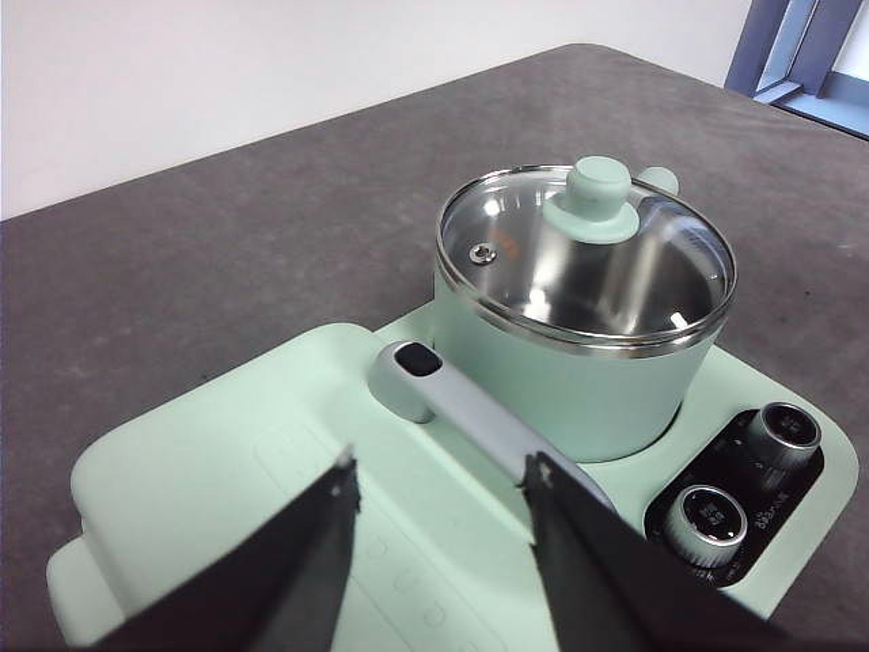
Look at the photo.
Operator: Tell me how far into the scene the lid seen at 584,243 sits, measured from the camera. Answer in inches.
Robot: 12.2 in or so.
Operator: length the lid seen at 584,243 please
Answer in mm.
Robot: 151 mm end to end.
